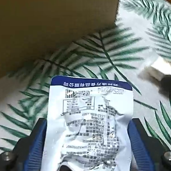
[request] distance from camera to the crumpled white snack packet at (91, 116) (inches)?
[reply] 4.7 in.
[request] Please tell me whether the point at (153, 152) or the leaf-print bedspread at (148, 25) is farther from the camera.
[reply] The leaf-print bedspread at (148, 25).
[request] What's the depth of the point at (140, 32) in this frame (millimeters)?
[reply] 234 mm.
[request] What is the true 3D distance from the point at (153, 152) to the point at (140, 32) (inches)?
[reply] 7.7 in.
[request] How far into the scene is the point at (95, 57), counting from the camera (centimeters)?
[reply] 20.1 cm.
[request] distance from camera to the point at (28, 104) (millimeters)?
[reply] 163 mm.
